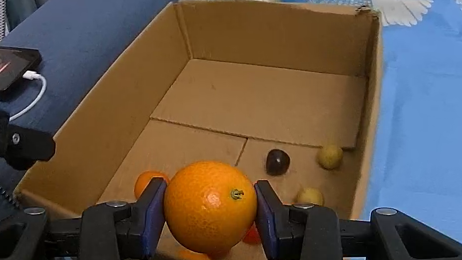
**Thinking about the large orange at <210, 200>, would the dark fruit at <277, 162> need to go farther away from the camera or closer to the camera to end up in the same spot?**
closer

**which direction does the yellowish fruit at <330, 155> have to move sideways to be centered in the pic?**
left

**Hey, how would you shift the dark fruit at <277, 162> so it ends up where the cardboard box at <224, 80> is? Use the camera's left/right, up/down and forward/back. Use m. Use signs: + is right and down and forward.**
[-0.049, -0.090, 0.138]

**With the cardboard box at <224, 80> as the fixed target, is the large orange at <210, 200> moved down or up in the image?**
up

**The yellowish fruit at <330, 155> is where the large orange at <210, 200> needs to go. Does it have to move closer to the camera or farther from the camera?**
farther

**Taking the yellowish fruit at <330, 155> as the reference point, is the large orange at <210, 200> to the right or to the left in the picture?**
left

